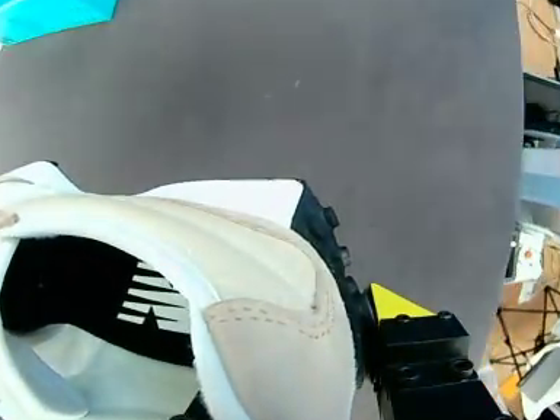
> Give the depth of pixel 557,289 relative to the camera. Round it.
47 inches
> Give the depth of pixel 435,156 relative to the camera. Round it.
15 inches
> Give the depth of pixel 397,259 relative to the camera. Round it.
16 inches
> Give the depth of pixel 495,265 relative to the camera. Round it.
16 inches
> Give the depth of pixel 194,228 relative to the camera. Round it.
3 inches
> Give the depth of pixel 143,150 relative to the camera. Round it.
15 inches
